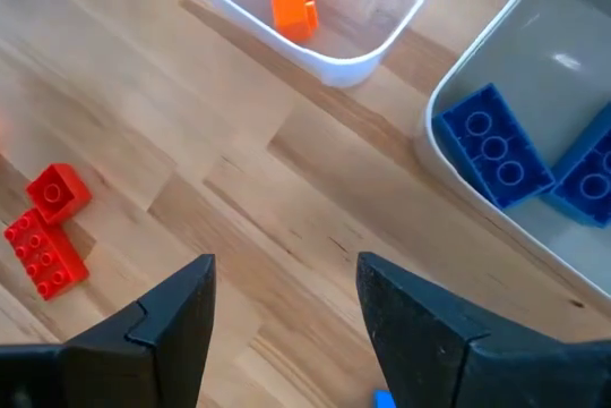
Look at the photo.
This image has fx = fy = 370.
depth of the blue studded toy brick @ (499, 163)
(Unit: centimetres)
Roughly 20.3 centimetres from the viewpoint.

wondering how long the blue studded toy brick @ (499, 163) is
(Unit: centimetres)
Best guess, 6.4 centimetres.

